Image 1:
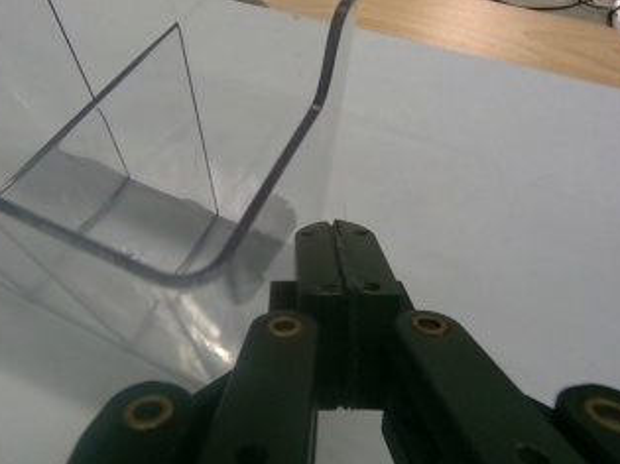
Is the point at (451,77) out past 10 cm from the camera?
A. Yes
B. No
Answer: A. Yes
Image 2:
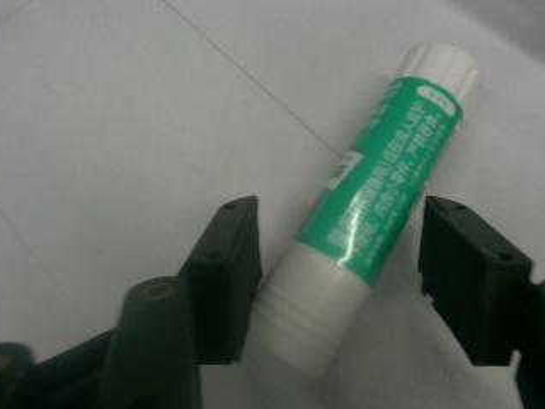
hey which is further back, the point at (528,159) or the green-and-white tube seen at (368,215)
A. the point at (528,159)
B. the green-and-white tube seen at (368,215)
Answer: A. the point at (528,159)
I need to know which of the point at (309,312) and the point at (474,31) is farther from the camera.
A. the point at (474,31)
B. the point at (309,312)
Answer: A. the point at (474,31)
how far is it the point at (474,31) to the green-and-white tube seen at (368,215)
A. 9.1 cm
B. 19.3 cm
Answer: A. 9.1 cm
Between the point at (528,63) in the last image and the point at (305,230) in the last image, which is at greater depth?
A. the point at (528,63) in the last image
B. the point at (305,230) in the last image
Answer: A. the point at (528,63) in the last image
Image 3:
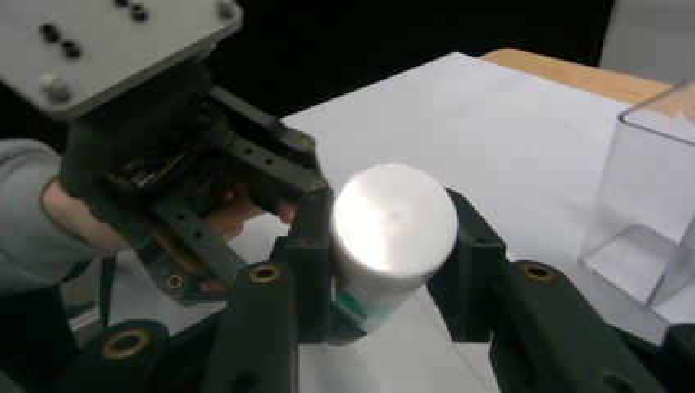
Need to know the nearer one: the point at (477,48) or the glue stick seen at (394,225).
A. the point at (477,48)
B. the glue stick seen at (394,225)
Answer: B. the glue stick seen at (394,225)
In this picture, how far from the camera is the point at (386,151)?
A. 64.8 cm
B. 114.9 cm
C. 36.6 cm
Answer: C. 36.6 cm
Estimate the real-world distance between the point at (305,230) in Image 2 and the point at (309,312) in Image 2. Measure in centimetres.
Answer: 2.0 cm
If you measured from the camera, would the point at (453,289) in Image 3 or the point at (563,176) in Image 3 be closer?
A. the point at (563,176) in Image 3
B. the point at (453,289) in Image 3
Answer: B. the point at (453,289) in Image 3
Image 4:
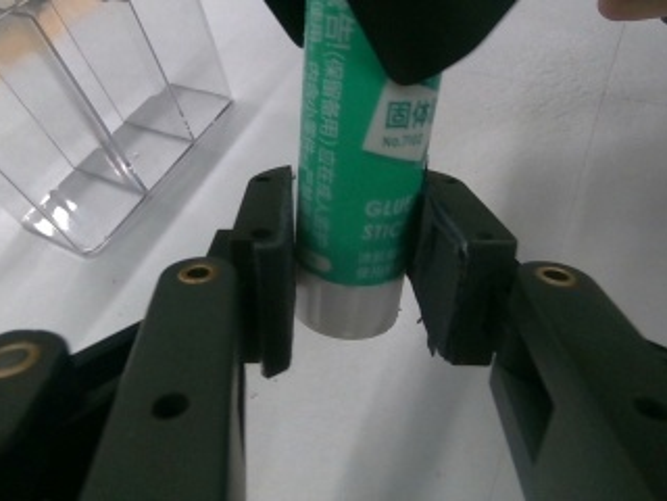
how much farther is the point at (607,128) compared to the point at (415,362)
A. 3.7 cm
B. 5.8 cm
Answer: B. 5.8 cm
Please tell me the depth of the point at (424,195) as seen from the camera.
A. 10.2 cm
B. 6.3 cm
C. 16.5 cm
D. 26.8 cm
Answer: A. 10.2 cm
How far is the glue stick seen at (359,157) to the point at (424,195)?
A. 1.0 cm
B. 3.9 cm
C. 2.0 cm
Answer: C. 2.0 cm
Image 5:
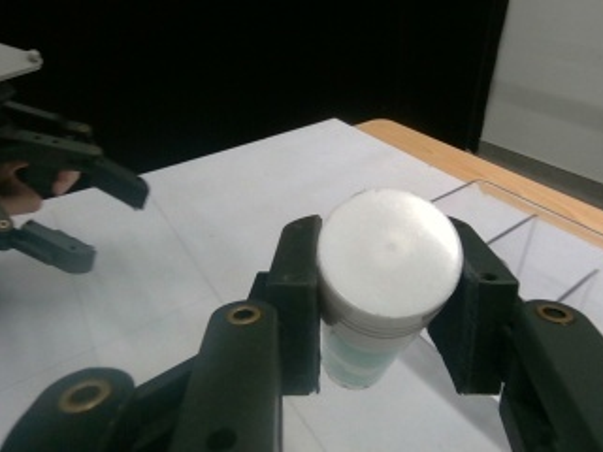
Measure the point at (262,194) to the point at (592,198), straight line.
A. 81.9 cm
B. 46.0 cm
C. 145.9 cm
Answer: C. 145.9 cm
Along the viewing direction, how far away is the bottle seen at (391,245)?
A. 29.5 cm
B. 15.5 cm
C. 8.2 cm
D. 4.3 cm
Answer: C. 8.2 cm
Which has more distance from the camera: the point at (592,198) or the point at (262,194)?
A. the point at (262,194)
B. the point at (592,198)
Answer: B. the point at (592,198)
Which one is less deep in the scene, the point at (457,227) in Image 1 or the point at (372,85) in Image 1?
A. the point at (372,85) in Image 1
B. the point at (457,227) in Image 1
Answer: B. the point at (457,227) in Image 1
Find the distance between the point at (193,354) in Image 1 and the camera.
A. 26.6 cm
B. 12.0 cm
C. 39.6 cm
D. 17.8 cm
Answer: B. 12.0 cm
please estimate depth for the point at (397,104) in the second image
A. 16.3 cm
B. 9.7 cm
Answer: B. 9.7 cm
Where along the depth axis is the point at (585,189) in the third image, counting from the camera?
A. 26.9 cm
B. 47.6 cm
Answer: A. 26.9 cm
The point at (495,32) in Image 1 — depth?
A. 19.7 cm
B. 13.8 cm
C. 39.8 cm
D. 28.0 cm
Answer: D. 28.0 cm
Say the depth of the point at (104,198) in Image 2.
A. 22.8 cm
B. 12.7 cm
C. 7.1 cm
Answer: B. 12.7 cm
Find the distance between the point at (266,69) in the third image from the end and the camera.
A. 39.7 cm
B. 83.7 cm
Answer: B. 83.7 cm
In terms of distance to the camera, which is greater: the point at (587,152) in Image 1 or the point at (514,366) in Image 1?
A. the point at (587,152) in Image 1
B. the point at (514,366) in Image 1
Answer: A. the point at (587,152) in Image 1
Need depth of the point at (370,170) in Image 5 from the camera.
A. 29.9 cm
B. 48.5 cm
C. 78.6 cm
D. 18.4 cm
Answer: B. 48.5 cm
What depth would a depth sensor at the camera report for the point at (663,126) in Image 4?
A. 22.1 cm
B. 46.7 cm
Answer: A. 22.1 cm
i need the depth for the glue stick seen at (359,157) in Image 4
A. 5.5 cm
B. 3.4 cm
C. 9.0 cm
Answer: C. 9.0 cm
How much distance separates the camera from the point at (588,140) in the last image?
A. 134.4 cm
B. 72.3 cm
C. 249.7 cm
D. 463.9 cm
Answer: A. 134.4 cm
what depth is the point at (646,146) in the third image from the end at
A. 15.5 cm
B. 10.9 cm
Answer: A. 15.5 cm
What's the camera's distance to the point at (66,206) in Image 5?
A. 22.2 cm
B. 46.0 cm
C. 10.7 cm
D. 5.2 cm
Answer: B. 46.0 cm
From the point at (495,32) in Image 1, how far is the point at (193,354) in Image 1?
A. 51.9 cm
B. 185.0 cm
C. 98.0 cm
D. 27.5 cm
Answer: D. 27.5 cm
